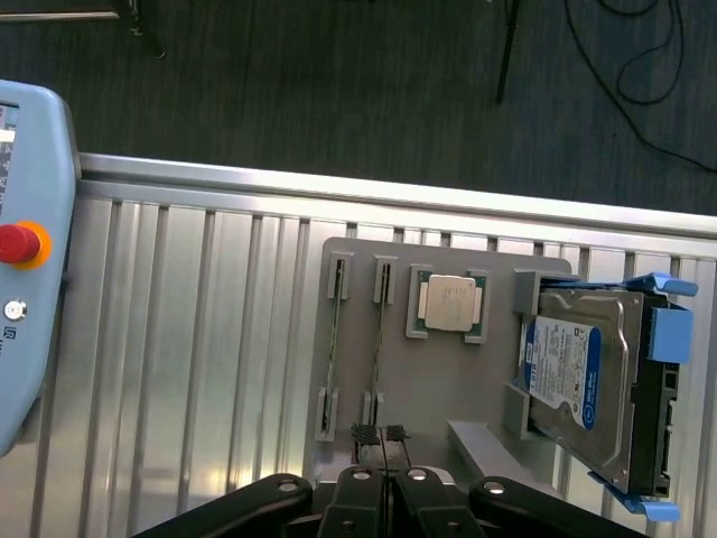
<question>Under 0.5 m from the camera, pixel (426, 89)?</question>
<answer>No</answer>
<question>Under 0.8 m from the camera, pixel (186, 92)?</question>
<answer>No</answer>
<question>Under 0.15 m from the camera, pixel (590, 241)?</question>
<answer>No</answer>
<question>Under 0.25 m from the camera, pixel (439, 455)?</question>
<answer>No</answer>
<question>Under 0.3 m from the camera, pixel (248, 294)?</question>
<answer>No</answer>
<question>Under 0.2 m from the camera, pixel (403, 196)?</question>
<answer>No</answer>
